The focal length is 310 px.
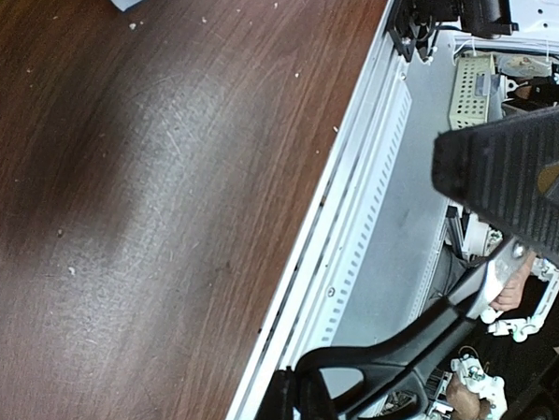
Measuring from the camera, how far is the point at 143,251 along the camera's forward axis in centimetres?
15.6

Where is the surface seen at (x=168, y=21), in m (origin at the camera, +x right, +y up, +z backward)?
(-0.059, 0.100, -0.140)

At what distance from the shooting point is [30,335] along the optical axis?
0.111 metres

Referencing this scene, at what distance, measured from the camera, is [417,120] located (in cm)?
41.9

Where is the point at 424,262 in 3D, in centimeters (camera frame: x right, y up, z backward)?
(29.8, -10.6, -59.2)

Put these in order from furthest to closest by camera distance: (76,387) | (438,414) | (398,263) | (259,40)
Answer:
(438,414) → (398,263) → (259,40) → (76,387)

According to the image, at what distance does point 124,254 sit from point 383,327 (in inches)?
17.19

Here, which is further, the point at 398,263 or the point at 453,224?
the point at 453,224

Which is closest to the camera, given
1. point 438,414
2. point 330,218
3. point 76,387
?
point 76,387

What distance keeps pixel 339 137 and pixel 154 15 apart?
190 mm

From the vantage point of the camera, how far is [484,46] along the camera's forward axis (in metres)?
0.524

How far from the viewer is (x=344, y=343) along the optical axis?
1.189 feet

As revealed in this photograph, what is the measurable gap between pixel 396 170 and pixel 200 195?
28.8 cm

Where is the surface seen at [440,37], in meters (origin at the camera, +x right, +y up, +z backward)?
(0.298, 0.327, -0.478)

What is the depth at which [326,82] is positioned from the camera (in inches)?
9.81

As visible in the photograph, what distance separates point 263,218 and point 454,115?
1.739 feet

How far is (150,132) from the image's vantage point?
0.486 ft

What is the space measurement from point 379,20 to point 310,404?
36.9 centimetres

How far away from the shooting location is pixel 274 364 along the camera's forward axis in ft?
0.856

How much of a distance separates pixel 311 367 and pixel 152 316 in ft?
0.387

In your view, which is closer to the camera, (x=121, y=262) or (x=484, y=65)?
(x=121, y=262)

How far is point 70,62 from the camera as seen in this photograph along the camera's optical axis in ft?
0.359

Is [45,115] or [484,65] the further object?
[484,65]
